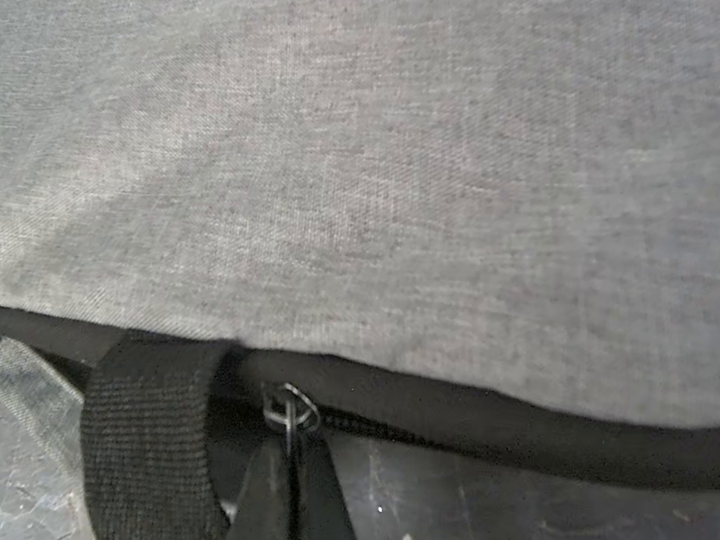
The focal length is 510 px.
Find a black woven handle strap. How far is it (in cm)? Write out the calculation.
Pixel: (148, 482)
Opposite edges: (83, 488), (213, 490)
Size in the image = √((213 - 83)² + (490 - 488)²) = 130 px
Physical size ≈ 2.7 cm
Depth = focal length · physical size / size in the image = 510 · 2.7 / 130 = 10.6 cm
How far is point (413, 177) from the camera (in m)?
0.11
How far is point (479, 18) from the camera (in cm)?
11.7
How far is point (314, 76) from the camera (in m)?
0.12
